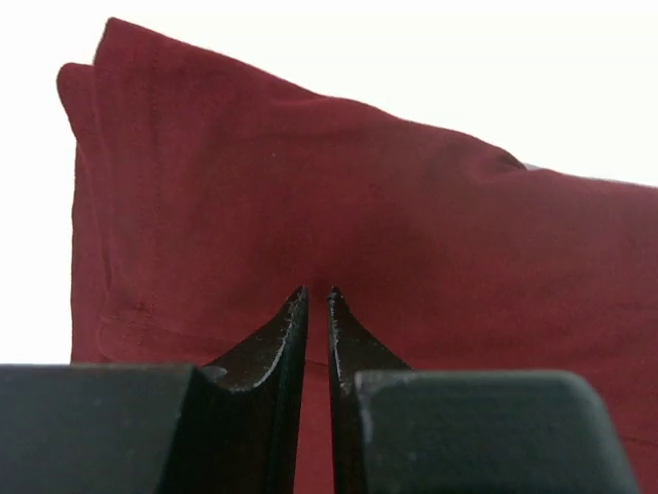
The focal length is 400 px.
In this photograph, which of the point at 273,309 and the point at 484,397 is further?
the point at 273,309

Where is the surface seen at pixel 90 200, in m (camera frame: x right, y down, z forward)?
(-0.105, -0.021, 0.170)

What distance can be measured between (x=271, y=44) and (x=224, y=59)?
0.066ft

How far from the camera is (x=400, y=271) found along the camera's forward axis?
0.156m

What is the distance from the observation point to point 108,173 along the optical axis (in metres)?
0.166

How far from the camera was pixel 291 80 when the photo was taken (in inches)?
5.48

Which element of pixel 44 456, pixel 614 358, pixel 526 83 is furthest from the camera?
pixel 614 358

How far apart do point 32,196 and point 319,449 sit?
16.8 cm

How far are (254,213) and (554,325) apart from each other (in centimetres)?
12.3

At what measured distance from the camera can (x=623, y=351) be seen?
0.488 feet

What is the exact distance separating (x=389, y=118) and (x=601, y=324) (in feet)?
0.357

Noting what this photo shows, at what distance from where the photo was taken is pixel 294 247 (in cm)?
16.2

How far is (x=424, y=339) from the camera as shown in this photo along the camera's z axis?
0.162m

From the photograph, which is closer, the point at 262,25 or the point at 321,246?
the point at 262,25

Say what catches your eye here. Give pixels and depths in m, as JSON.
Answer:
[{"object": "maroon cloth", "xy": [360, 206], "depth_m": 0.151}]

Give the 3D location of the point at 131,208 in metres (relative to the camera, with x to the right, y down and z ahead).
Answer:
(-0.088, -0.018, 0.171)

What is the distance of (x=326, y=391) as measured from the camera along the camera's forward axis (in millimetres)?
175

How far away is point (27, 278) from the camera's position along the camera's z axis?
18.5cm
